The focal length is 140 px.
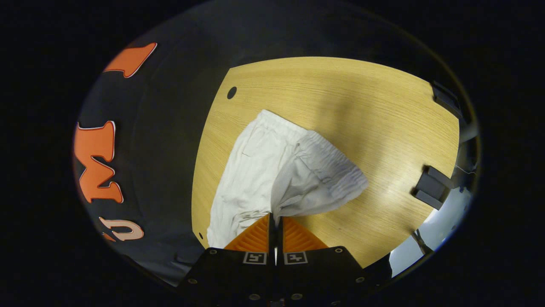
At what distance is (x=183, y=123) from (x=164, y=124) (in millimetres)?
86

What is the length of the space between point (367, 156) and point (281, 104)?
0.22 m

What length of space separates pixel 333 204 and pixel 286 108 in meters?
0.23

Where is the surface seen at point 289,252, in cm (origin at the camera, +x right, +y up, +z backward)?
(1.1, -7.1, -6.9)

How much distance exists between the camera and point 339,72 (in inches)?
8.20

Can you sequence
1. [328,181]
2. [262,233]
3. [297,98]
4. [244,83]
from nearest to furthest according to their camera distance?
[262,233] → [328,181] → [297,98] → [244,83]

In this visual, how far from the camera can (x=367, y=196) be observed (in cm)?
17.3

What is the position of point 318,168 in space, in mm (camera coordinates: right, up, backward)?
(70, -21, -204)

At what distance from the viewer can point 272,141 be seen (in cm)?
28.1

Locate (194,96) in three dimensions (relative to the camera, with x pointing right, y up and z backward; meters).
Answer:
(-0.307, 0.268, -0.422)

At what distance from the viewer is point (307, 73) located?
10.08 inches

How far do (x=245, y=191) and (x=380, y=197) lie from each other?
0.954 ft

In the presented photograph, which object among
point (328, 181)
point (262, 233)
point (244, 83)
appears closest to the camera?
point (262, 233)

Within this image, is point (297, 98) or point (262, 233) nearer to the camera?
point (262, 233)

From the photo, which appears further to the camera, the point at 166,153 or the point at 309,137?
the point at 166,153

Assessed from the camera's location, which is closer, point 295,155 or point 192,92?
point 295,155

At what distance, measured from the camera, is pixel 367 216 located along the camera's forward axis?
16.5 centimetres

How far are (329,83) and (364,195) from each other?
246mm

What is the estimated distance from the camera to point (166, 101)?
13.02 inches

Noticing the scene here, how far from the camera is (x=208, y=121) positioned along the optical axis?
521mm

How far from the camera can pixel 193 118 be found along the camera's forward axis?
470 millimetres

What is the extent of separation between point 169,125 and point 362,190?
1.957 ft

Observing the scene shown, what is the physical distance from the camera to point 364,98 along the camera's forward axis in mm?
181
